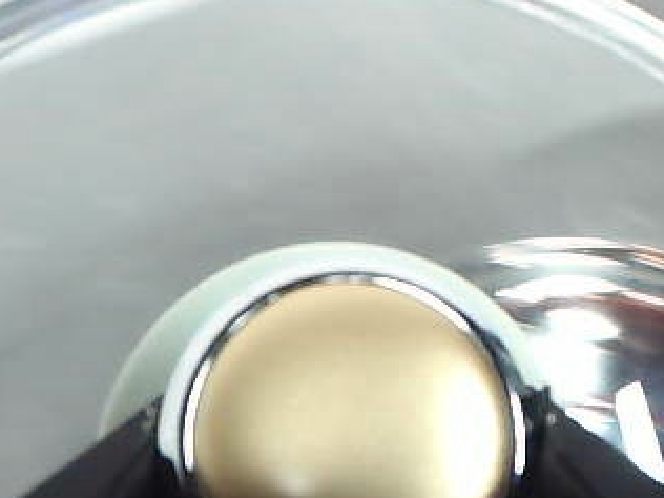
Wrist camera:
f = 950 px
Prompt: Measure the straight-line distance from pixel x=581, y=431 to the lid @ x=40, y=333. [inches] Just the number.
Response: 19.6

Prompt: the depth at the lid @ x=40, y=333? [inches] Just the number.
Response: 22.5

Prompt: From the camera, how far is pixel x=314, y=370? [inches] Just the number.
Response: 4.2

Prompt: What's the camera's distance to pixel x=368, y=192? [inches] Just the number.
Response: 23.9

